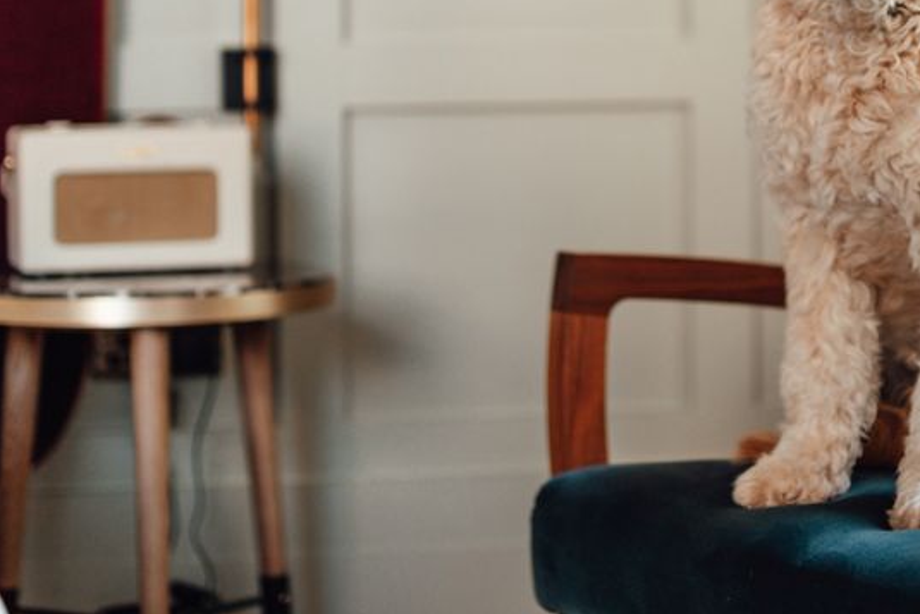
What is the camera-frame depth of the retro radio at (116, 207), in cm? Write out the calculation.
Edge pixels: (6, 203), (259, 195)
Actual size across the view ≈ 35.5 cm
Apparent size = √((259 − 6)² + (203 − 195)²) = 253 px
Focal length ≈ 1790 px
Distance = focal length × actual size ÷ apparent size = 1790 × 35.5 ÷ 253 = 251.2 cm
